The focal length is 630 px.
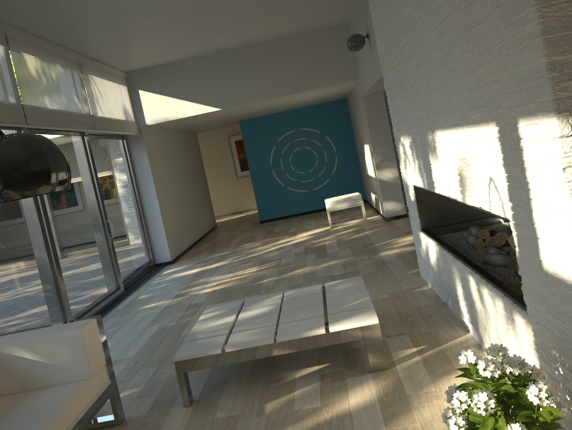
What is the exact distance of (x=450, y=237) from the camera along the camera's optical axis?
16.5ft

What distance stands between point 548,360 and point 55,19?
540 cm

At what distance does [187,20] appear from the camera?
7.14 metres

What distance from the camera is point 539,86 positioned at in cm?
200

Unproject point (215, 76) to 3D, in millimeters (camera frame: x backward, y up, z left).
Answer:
(-9585, 2119, 1073)

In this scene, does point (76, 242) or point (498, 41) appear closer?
point (498, 41)

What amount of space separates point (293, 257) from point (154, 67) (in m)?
3.81

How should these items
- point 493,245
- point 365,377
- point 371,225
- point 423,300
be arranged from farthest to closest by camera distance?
point 371,225 > point 423,300 > point 493,245 > point 365,377

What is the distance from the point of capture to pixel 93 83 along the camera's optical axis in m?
8.06

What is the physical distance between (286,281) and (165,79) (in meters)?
4.41

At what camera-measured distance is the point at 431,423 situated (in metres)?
2.88

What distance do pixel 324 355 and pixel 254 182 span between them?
30.3 ft

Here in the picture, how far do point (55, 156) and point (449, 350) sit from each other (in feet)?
8.84

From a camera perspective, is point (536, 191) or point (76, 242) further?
point (76, 242)

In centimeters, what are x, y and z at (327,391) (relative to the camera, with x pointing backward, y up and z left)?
(-352, -98, -23)

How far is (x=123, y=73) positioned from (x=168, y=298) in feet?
13.0

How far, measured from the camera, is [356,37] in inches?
285

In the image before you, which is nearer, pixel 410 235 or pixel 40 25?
pixel 40 25

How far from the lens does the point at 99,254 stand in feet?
24.7

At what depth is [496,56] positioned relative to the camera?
2.37 meters

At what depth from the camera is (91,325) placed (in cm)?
350

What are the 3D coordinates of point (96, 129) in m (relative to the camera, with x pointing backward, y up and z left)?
(-7.79, 1.06, 2.36)

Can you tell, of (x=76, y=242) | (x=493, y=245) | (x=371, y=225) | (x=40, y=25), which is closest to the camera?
(x=493, y=245)
